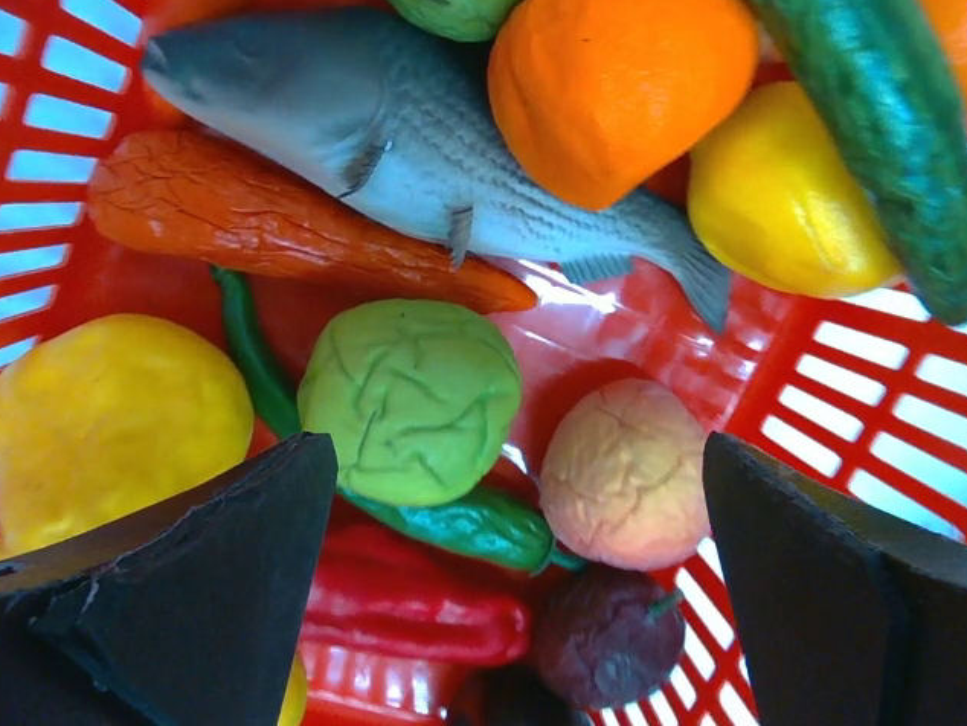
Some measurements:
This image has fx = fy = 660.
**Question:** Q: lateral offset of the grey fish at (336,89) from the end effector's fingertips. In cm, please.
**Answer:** Maybe 4.7 cm to the left.

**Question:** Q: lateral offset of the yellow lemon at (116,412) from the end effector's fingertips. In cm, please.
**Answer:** Maybe 10.4 cm to the left.

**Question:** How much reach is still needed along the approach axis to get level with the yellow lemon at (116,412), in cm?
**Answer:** 2.0 cm.

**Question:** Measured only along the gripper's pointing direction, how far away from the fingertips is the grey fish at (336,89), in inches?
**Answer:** 3.3 in ahead.

